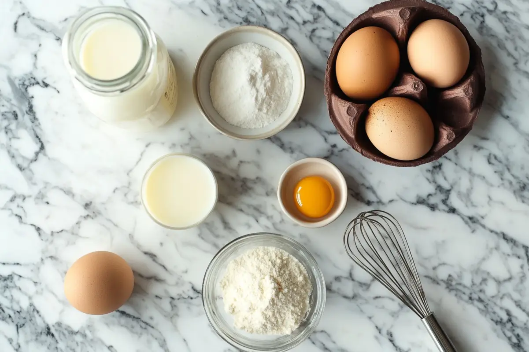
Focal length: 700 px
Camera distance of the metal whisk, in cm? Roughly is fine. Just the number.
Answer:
60
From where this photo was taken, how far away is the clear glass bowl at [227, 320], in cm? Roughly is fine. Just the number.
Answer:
58
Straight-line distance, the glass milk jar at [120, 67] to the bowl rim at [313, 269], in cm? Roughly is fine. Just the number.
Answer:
23
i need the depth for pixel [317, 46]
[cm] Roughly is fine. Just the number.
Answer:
60
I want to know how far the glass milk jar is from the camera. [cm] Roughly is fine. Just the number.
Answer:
51
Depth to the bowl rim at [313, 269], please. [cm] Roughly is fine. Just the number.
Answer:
58
